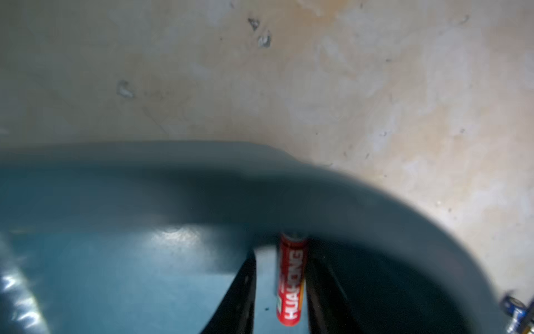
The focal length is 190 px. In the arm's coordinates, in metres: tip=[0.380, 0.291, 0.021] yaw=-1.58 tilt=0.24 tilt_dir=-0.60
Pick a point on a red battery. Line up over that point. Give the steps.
Red battery: pixel (290, 280)
Spot straight below the gripper: (281, 272)
Gap right in the image ~ 0.003 m
Gap up in the image ~ 0.003 m
Image right, in the arm's axes = (cos(yaw), sin(yaw)) = (cos(-1.58), sin(-1.58)) = (-0.009, -1.000)
Image up, in the arm's axes = (-sin(yaw), cos(yaw)) = (1.000, -0.009)
Move = gap right * image right + gap up * image up = 0.003 * (-0.009, -1.000) + 0.003 * (1.000, -0.009) = (0.003, -0.003) m
Target = tip + move = (0.380, 0.291) + (0.003, -0.003) = (0.383, 0.288) m
Distance to move = sqrt(0.003**2 + (-0.003)**2) = 0.004 m
Lined up to begin with (within 0.02 m)? 0.004 < 0.02, so yes
